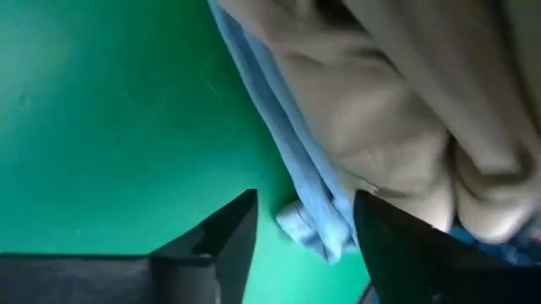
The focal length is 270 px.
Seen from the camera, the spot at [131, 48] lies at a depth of 12cm.
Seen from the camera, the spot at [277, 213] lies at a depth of 19cm.
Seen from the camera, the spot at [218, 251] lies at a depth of 6cm.
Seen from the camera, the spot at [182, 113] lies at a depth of 14cm.
